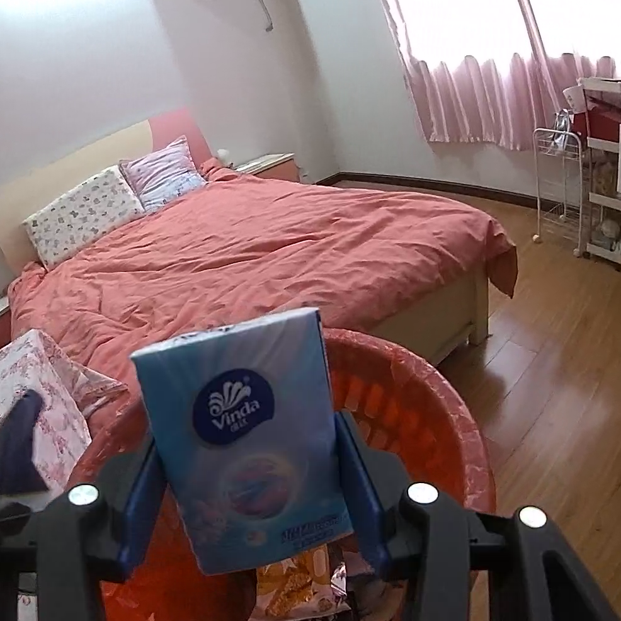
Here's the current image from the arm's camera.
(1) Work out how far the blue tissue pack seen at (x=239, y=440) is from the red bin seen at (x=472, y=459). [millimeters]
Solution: 142 millimeters
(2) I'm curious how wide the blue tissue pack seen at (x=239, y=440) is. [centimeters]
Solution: 4.7 centimeters
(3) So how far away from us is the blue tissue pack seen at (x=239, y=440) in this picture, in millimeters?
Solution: 95 millimeters
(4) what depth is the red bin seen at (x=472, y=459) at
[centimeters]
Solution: 16.8 centimeters
